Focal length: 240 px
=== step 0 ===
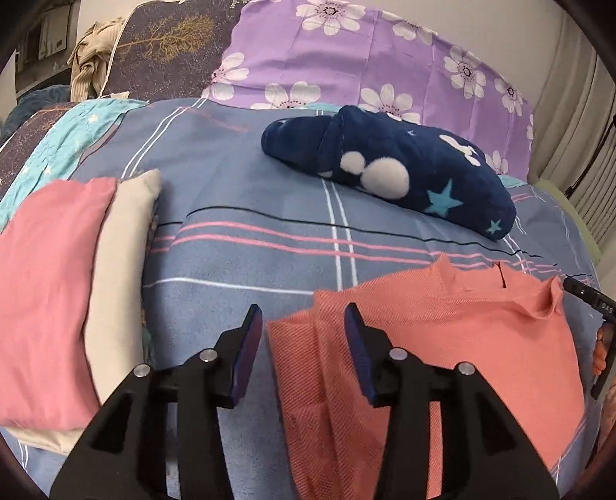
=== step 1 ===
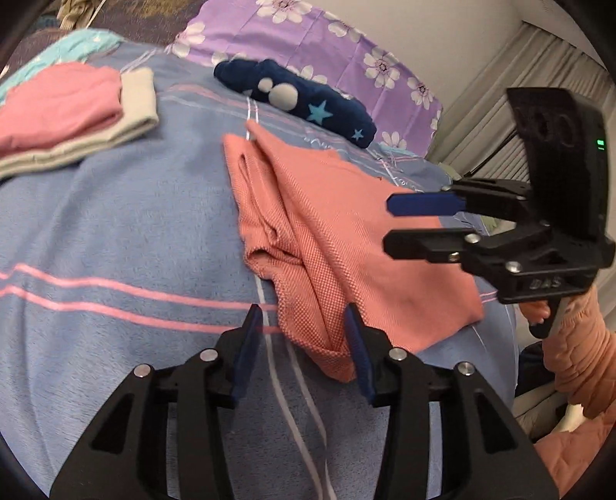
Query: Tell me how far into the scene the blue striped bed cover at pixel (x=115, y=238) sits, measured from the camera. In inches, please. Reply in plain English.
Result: The blue striped bed cover at pixel (x=115, y=238) appears at a camera distance of 4.0 in.
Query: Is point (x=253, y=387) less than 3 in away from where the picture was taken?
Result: No
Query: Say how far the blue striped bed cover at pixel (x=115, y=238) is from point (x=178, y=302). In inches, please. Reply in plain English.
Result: The segment joining the blue striped bed cover at pixel (x=115, y=238) and point (x=178, y=302) has a length of 2.1 in.
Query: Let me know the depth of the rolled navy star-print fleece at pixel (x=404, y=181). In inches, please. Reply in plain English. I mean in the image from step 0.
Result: The depth of the rolled navy star-print fleece at pixel (x=404, y=181) is 9.8 in.
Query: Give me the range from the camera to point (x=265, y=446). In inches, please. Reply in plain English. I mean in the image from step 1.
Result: The camera sees point (x=265, y=446) at a depth of 3.1 in.
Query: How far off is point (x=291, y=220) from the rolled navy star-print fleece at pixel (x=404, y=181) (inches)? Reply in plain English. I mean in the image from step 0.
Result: The 3D distance between the rolled navy star-print fleece at pixel (x=404, y=181) and point (x=291, y=220) comes to 5.6 in.
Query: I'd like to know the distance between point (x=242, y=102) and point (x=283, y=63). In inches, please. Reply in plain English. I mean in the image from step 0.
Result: The vector from point (x=242, y=102) to point (x=283, y=63) has a length of 7.7 in.
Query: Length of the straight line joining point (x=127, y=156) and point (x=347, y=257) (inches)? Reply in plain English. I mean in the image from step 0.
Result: A string stretched from point (x=127, y=156) to point (x=347, y=257) would measure 13.4 in.
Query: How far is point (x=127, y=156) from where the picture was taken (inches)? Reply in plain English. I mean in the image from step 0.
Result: Looking through the camera, point (x=127, y=156) is about 10.2 in away.
